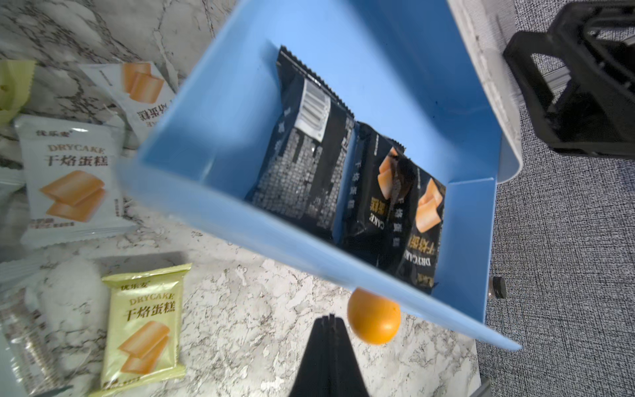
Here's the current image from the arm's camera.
Input: Distance from camera: which is greater, point (x=570, y=261) or point (x=291, y=65)?
Output: Point (x=570, y=261)
Input: Tell me how far into the scene point (x=281, y=382) sits, measured from the camera. Answer in millimeters.
Output: 233 mm
Input: Depth to point (x=297, y=205), please. Answer in millimeters.
Output: 90 mm
Input: Camera distance of point (x=270, y=36) in millimeters?
Output: 96 mm
Input: I'd like to know the distance between point (x=270, y=36) and point (x=570, y=261). Answer in millimeters.
Output: 769 mm
Input: Depth reading at point (x=551, y=214) in millimeters?
Output: 563 mm
